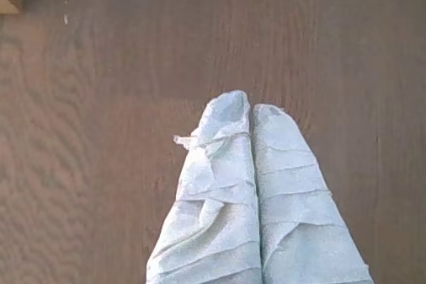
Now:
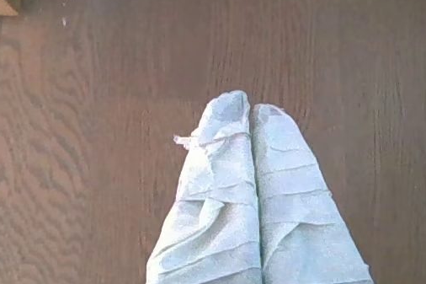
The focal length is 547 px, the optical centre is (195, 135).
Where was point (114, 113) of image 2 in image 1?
[116, 112]
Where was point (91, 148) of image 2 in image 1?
[92, 147]
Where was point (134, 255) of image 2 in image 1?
[135, 254]
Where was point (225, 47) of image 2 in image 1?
[227, 46]
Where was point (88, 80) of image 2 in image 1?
[90, 79]
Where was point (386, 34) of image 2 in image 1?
[388, 34]
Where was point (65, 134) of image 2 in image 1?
[66, 132]
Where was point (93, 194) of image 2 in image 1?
[95, 192]
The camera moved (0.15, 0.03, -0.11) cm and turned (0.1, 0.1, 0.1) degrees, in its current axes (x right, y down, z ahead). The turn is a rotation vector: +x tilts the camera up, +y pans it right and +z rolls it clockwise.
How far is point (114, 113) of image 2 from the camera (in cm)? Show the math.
Match in image 1: (116, 112)
Lens distortion: small
Corrected for the turn = (116, 112) rotated by (-0.1, -0.1, -0.1) degrees = (115, 113)
Disparity in x = 115 − 114 = 1 px, too small to triangulate
Depth by eye ≈ 64.6 cm
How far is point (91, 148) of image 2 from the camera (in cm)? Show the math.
Match in image 1: (92, 147)
Lens distortion: small
Corrected for the turn = (92, 147) rotated by (-0.1, -0.1, -0.1) degrees = (91, 148)
Disparity in x = 91 − 91 = 0 px, too small to triangulate
Depth by eye ≈ 63.9 cm
